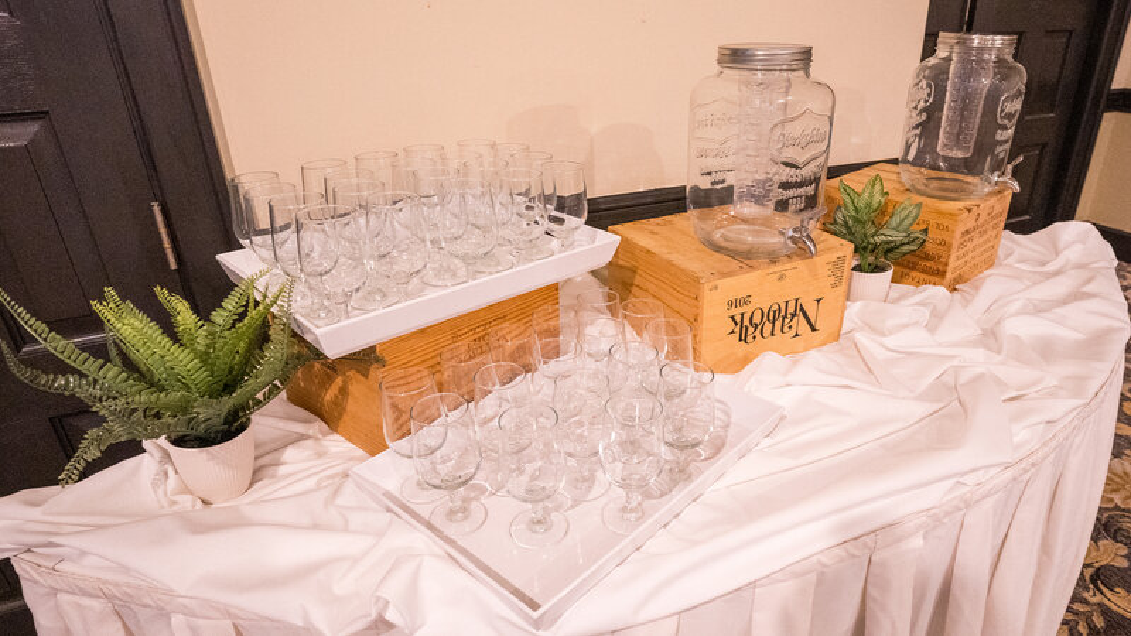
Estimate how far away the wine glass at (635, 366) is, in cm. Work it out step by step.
Endpoints: (629, 340), (629, 390)
Real size ≈ 8.5 cm
Apparent size = 390 - 340 = 50 px
Focal length ≈ 610 px
Distance from the camera = focal length · real size / apparent size = 610 · 8.5 / 50 = 103.7 cm
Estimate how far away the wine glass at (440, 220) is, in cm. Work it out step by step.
Endpoints: (435, 166), (447, 288)
Real size ≈ 22.8 cm
Apparent size = √((447 - 435)² + (288 - 166)²) = 123 px
Distance from the camera = focal length · real size / apparent size = 610 · 22.8 / 123 = 113.1 cm
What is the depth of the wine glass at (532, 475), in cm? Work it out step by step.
Endpoints: (526, 404), (544, 547)
Real size ≈ 20.7 cm
Apparent size = √((544 - 526)² + (547 - 404)²) = 144 px
Distance from the camera = focal length · real size / apparent size = 610 · 20.7 / 144 = 87.7 cm
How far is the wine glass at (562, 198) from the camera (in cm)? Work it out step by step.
Endpoints: (556, 159), (563, 247)
Real size ≈ 17.6 cm
Apparent size = √((563 - 556)² + (247 - 159)²) = 88 px
Distance from the camera = focal length · real size / apparent size = 610 · 17.6 / 88 = 122.0 cm
